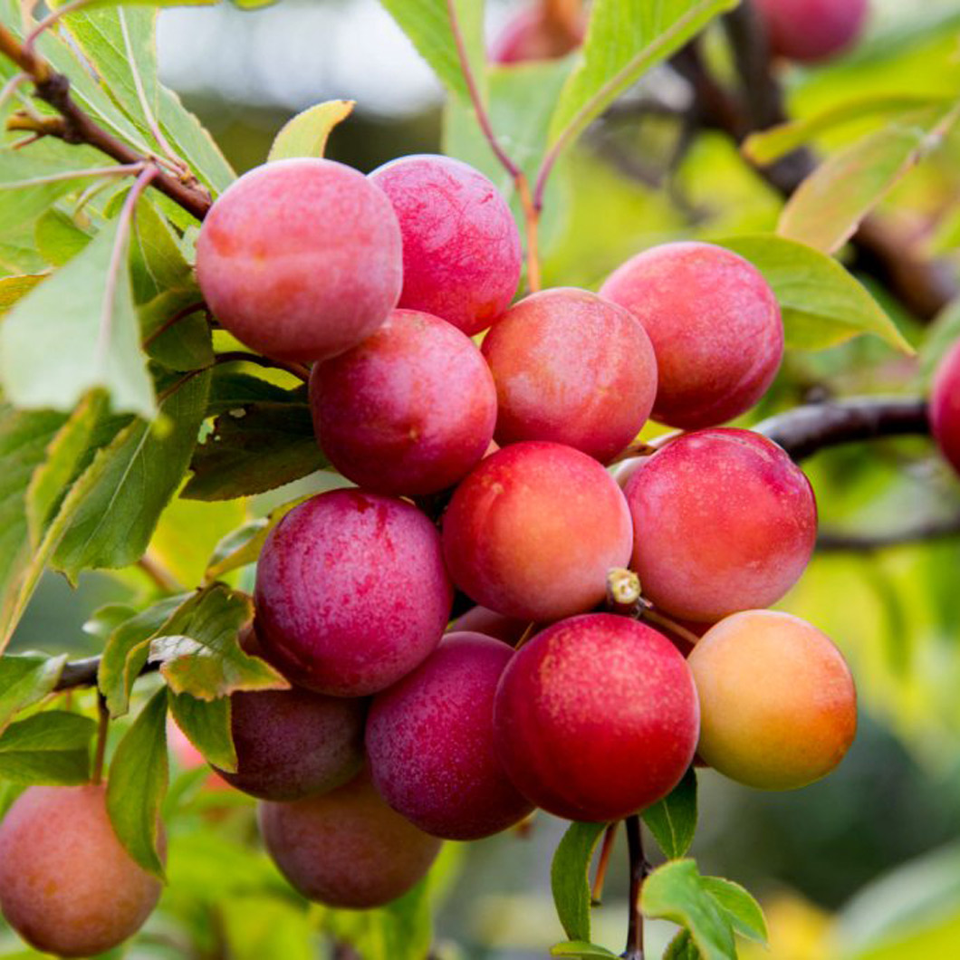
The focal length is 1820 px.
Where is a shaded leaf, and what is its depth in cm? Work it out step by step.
Location: (129, 485)
Endpoints: (68, 576), (208, 374)
Size in the image = sqrt((208 - 68)^2 + (576 - 374)^2) = 246 px
Physical size: about 4.6 cm
Distance from the camera = focal length * physical size / size in the image = 1820 * 4.6 / 246 = 34.0 cm
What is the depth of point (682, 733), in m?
0.32
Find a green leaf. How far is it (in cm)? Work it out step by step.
Location: (822, 122)
Endpoints: (744, 150), (930, 97)
Size in the image = sqrt((930 - 744)^2 + (150 - 97)^2) = 193 px
Physical size: about 5.5 cm
Distance from the camera = focal length * physical size / size in the image = 1820 * 5.5 / 193 = 51.9 cm
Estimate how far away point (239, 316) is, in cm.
30.8
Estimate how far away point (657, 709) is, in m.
0.32
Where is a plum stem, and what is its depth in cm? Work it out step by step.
Location: (100, 738)
Endpoints: (98, 782), (102, 695)
Size in the image = sqrt((102 - 98)^2 + (782 - 695)^2) = 87 px
Physical size: about 1.8 cm
Distance from the camera = focal length * physical size / size in the image = 1820 * 1.8 / 87 = 37.7 cm
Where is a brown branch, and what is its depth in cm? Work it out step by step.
Location: (844, 423)
Endpoints: (753, 429), (926, 412)
Size in the image = sqrt((926 - 753)^2 + (429 - 412)^2) = 174 px
Physical size: about 4.6 cm
Distance from the camera = focal length * physical size / size in the image = 1820 * 4.6 / 174 = 48.1 cm
